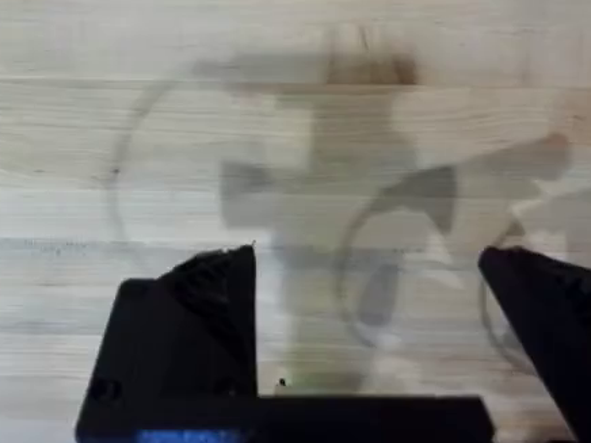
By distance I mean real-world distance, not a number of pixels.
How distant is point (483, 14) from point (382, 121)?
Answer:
11.0 centimeters.
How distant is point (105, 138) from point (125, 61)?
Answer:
6.6 centimeters.
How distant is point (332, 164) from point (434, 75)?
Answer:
10.7 centimeters.
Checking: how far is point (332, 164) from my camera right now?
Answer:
42.0 centimeters.
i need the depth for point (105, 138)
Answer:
41.0 centimeters.
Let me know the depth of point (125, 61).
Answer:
39.7 centimeters.
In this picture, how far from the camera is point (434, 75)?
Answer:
40.8 centimeters.
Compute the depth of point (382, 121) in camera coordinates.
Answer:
41.4 centimeters.
